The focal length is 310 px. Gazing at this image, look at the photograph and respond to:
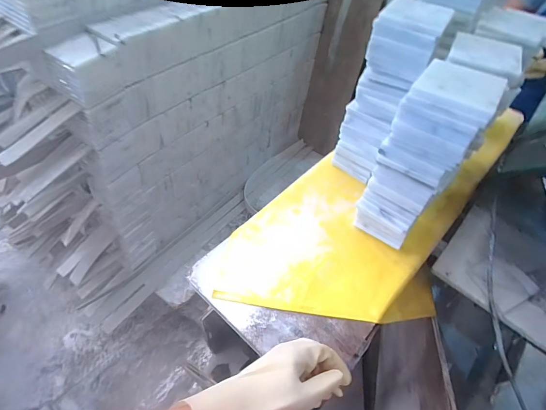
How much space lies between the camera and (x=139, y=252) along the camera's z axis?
1104mm

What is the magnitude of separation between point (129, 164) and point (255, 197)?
0.625m

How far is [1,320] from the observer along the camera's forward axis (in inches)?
50.59

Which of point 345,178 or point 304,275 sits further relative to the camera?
point 345,178

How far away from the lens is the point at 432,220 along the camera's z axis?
0.662 metres

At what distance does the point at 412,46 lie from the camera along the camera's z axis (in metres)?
0.471

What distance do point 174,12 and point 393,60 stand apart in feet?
1.927

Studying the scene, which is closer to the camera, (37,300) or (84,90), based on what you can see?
(84,90)

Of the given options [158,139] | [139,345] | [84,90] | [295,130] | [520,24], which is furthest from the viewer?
[295,130]

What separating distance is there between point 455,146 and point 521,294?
0.432m

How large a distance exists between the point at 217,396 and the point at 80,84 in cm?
67.4

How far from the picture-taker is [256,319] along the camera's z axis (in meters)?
0.519

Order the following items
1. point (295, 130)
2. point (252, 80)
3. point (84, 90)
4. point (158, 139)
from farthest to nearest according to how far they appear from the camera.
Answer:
point (295, 130) → point (252, 80) → point (158, 139) → point (84, 90)

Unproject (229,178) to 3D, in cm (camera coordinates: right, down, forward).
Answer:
(-17.4, -10.7, 130.9)

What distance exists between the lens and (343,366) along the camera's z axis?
349 mm

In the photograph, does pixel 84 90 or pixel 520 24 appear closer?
pixel 520 24

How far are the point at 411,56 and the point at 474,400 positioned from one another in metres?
1.077

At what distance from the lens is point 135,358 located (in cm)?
120.0

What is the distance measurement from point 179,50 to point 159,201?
0.464 metres

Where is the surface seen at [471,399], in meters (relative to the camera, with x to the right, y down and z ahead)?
(0.643, 0.629, 0.965)

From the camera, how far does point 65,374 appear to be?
1157mm

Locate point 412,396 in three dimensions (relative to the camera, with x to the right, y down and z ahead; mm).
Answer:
(341, 466, 736)

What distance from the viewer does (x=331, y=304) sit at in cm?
53.5
